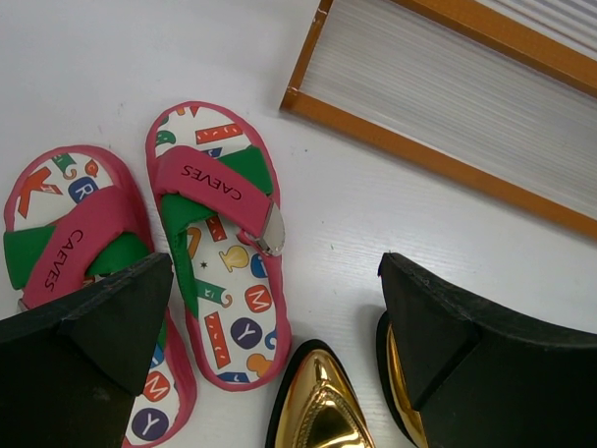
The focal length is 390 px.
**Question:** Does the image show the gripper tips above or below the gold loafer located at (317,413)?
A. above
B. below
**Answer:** A. above

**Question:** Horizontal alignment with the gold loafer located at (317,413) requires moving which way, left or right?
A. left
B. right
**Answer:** B. right

